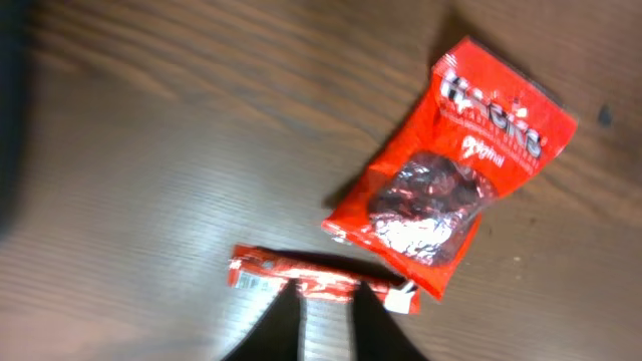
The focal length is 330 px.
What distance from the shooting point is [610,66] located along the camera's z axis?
0.242m

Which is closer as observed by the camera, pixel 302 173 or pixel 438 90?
pixel 438 90

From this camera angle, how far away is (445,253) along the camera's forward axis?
9.02 inches

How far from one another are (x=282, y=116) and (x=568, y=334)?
0.327 metres

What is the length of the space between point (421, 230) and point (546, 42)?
6.44 inches

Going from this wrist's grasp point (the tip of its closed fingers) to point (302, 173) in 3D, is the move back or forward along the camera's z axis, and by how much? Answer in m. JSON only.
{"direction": "forward", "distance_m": 0.143}

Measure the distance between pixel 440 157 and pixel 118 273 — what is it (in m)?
0.249

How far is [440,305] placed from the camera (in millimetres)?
279

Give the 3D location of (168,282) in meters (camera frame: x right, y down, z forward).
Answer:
(-0.119, 0.078, 0.248)

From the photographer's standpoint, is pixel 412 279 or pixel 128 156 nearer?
pixel 128 156

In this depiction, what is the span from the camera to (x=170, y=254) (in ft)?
0.797

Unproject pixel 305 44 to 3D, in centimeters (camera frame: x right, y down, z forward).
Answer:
(-1.2, -9.1, 21.7)

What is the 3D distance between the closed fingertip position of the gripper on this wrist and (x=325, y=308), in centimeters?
18.7

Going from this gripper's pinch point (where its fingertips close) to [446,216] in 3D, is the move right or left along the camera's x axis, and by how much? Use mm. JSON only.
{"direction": "right", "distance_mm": 85}

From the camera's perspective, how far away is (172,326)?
0.258 meters

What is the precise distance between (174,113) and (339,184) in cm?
12.5

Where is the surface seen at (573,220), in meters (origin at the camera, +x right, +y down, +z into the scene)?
(0.210, 0.033, 0.272)

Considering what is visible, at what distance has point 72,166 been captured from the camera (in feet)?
0.724

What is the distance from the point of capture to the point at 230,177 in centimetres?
23.4

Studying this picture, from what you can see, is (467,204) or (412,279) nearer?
(467,204)

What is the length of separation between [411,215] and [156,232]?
0.603 ft

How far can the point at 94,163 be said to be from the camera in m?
0.222

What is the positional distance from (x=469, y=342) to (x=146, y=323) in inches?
10.88

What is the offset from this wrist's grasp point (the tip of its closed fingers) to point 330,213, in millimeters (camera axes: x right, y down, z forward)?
(6, -9, 152)

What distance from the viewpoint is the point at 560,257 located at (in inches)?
11.00
